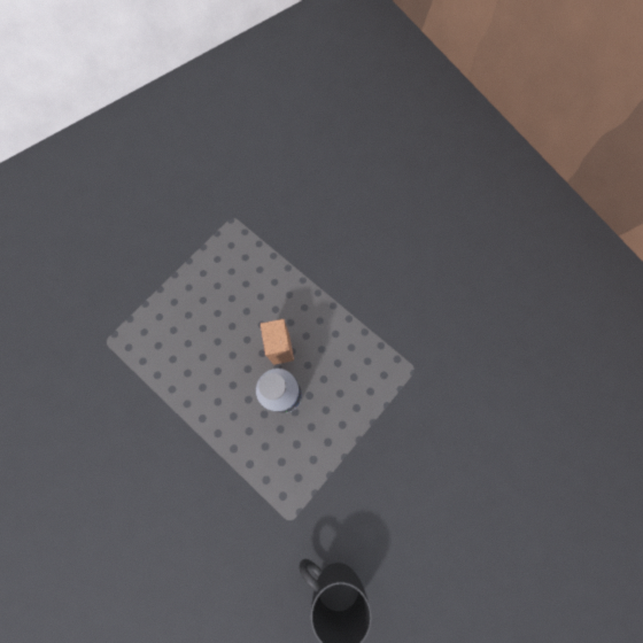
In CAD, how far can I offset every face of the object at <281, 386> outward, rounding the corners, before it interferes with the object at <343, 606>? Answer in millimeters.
roughly 189 millimeters

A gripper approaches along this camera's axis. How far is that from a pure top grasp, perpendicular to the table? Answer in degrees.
roughly 14 deg

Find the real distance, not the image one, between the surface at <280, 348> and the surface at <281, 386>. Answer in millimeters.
roughly 90 millimeters

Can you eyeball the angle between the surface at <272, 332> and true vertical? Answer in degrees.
roughly 90 deg

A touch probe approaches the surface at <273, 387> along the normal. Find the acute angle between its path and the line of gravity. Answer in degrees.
roughly 0 deg

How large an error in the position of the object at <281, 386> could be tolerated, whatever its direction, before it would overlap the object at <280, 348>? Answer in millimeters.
roughly 23 millimeters

